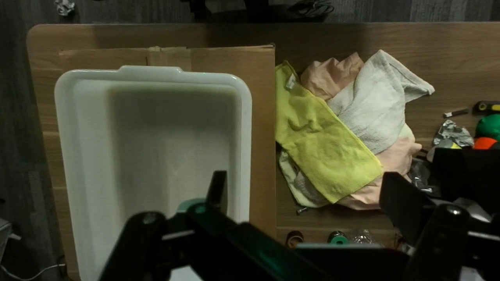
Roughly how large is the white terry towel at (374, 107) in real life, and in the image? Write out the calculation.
Real span ≈ 20.4 cm
Opposite edges: (351, 131), (410, 71)
Apparent span = √((410 - 351)² + (131 - 71)²) = 84 px
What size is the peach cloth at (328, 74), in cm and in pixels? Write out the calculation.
Real span ≈ 14.0 cm
Opposite edges: (309, 91), (355, 52)
Apparent span = √((355 - 309)² + (91 - 52)²) = 60 px
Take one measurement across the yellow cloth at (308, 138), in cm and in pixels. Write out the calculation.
Real span ≈ 14.9 cm
Opposite edges: (290, 155), (334, 115)
Apparent span = √((334 - 290)² + (155 - 115)²) = 59 px
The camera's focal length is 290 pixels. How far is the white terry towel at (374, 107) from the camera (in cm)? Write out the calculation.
Distance from the camera = focal length · real span / apparent span = 290 · 20.4 / 84 = 70.4 cm
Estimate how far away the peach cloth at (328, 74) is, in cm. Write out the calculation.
Distance from the camera = focal length · real span / apparent span = 290 · 14.0 / 60 = 67.7 cm
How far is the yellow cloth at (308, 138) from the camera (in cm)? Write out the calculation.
Distance from the camera = focal length · real span / apparent span = 290 · 14.9 / 59 = 73.2 cm
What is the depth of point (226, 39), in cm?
70.0
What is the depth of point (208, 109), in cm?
43.5
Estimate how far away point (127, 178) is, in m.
0.505
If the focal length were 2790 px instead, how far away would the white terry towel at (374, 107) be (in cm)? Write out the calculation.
Distance from the camera = focal length · real span / apparent span = 2790 · 20.4 / 84 = 677.6 cm
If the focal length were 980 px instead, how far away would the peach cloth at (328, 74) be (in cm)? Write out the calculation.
Distance from the camera = focal length · real span / apparent span = 980 · 14.0 / 60 = 228.7 cm
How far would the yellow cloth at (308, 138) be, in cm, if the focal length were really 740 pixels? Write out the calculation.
Distance from the camera = focal length · real span / apparent span = 740 · 14.9 / 59 = 186.9 cm
